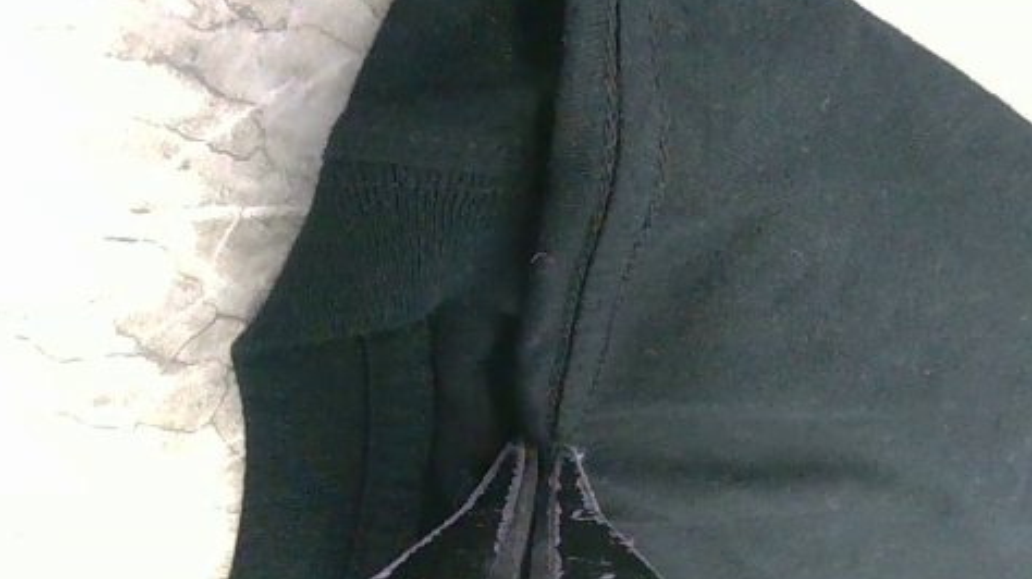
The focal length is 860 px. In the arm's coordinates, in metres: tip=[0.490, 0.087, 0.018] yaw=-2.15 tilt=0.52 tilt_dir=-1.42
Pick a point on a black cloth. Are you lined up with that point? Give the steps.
Black cloth: pixel (660, 218)
Where the gripper would land: (542, 458)
Offset right in the image ≈ 0.019 m
Offset up in the image ≈ 0.044 m
Image right, in the arm's axes = (cos(yaw), sin(yaw)) = (cos(-2.15), sin(-2.15)) = (-0.547, -0.837)
Image up, in the arm's axes = (-sin(yaw), cos(yaw)) = (0.837, -0.547)
Move = offset right × image right + offset up × image up = 0.019 × (-0.547, -0.837) + 0.044 × (0.837, -0.547) = (0.026, -0.040) m
Goal = tip + move = (0.490, 0.087) + (0.026, -0.040) = (0.516, 0.047) m
Distance to move = √(0.026² + (-0.040)²) = 0.048 m
Lined up (within 0.02 m)? 0.048 ≥ 0.02, so no
